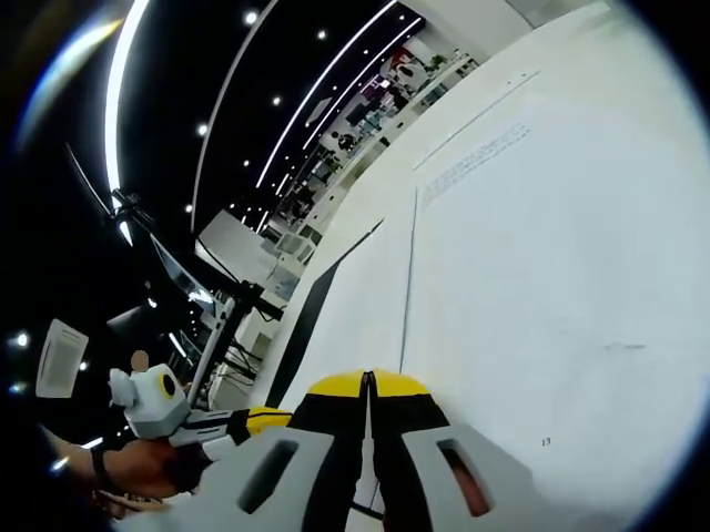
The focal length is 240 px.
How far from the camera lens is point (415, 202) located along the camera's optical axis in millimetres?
249

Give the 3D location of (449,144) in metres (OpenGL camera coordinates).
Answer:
(0.127, 0.187, -0.293)

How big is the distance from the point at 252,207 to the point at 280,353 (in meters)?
5.75

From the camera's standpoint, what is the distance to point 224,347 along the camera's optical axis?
459mm

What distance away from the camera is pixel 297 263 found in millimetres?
3400

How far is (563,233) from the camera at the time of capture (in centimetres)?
7.4

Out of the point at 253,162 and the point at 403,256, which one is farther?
the point at 253,162

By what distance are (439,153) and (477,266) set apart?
263mm

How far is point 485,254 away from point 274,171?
619.4 centimetres

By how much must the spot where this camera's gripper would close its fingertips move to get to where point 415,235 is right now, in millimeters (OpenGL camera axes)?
(41, 93, -75)

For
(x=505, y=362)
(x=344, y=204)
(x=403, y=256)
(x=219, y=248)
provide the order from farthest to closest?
1. (x=219, y=248)
2. (x=344, y=204)
3. (x=403, y=256)
4. (x=505, y=362)

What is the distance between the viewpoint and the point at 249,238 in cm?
435.2

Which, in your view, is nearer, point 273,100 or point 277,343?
point 277,343

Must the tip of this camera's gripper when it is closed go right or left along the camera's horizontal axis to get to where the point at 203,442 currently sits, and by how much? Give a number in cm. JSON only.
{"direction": "left", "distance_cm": 14.3}

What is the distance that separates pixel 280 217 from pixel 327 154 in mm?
1933

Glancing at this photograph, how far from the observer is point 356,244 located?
373 mm

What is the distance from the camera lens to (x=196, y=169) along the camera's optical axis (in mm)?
2690

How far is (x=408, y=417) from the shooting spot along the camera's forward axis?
68 mm

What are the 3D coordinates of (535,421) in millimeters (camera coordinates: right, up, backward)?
(54, -47, -47)

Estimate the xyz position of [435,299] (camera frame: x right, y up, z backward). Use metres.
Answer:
(0.041, -0.016, -0.130)

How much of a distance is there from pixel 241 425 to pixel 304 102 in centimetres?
554.9

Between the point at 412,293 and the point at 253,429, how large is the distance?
18.7 centimetres

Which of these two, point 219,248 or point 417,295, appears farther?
point 219,248

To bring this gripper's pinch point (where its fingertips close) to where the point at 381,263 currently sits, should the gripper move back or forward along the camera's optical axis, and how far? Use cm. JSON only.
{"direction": "forward", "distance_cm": 11.0}

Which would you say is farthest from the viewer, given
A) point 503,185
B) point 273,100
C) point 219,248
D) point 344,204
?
point 219,248

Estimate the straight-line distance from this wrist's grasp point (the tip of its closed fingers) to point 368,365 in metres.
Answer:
0.02

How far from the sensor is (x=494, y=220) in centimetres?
12.2
